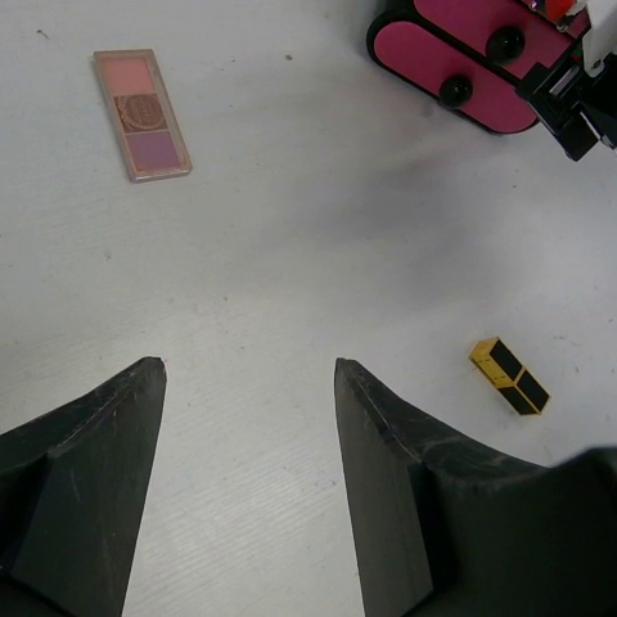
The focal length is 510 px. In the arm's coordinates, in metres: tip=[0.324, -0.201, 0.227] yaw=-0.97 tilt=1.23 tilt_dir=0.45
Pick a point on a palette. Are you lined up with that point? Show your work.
Palette: pixel (144, 122)
Where the gripper would land if lowered vertically: (140, 429)
Error right in the image ≈ -0.018 m
Error up in the image ≈ 0.225 m
Image right, in the arm's axes = (cos(yaw), sin(yaw)) = (cos(-0.97), sin(-0.97)) = (0.565, -0.825)
Image up, in the arm's axes = (-sin(yaw), cos(yaw)) = (0.825, 0.565)
Move = error right × image right + error up × image up = -0.018 × (0.565, -0.825) + 0.225 × (0.825, 0.565) = (0.175, 0.142) m
Goal = tip + move = (0.324, -0.201) + (0.175, 0.142) = (0.499, -0.059) m
Length of the move = √(0.175² + 0.142²) = 0.225 m
Lined up (within 0.02 m)? 0.225 ≥ 0.02, so no
